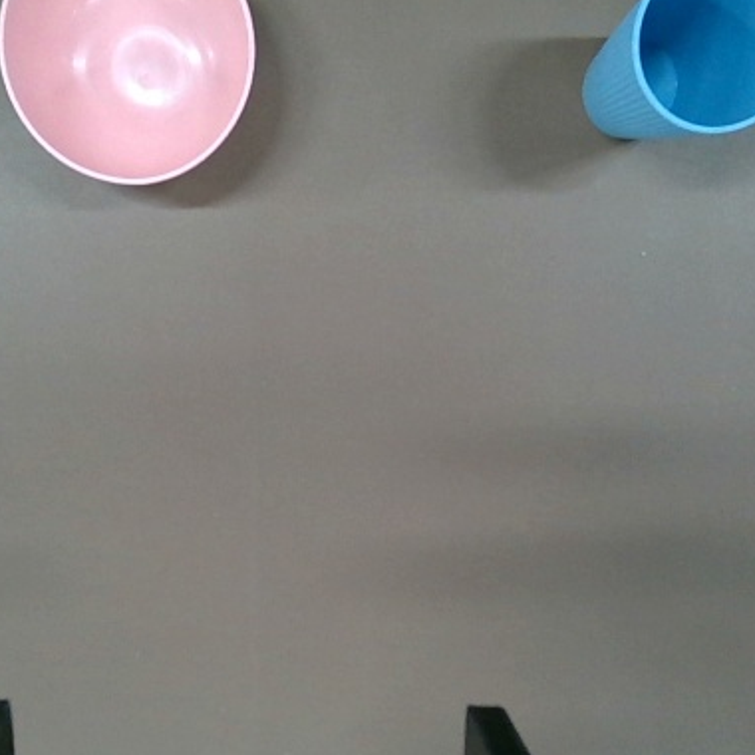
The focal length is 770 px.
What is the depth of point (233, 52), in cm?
41.8
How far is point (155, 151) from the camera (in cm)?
44.1
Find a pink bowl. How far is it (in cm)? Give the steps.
Location: (126, 56)
Opposite edges: (2, 73), (253, 73)
Span in pixels = 253 - 2 = 251 px
Physical span: about 13.3 cm
Depth = focal length * physical span / span in pixels = 770 * 13.3 / 251 = 40.8 cm
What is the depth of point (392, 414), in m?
0.497
